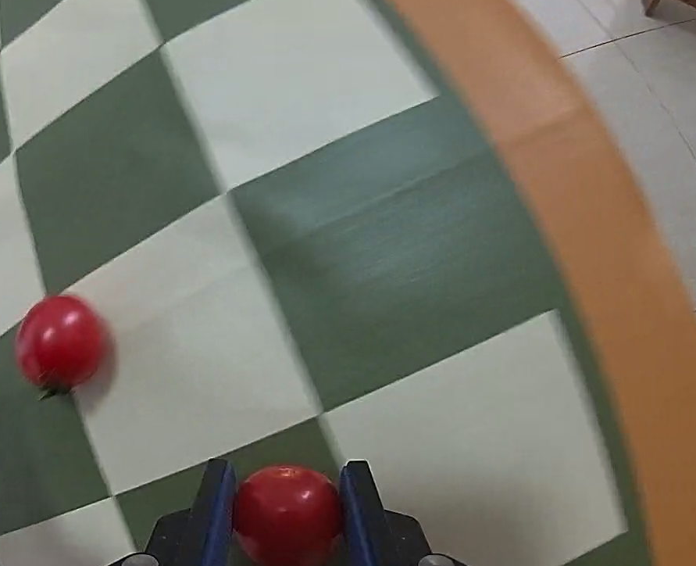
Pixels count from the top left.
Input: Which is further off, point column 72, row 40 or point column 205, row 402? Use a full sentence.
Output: Between point column 72, row 40 and point column 205, row 402, the greater distance from the camera belongs to point column 72, row 40.
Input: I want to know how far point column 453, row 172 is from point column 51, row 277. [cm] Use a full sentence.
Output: As the crow flies, point column 453, row 172 to point column 51, row 277 is 14.3 cm.
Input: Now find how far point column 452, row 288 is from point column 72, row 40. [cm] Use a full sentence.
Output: The distance separating point column 72, row 40 and point column 452, row 288 is roughly 19.3 cm.
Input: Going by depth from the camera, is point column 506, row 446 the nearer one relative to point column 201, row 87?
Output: Yes
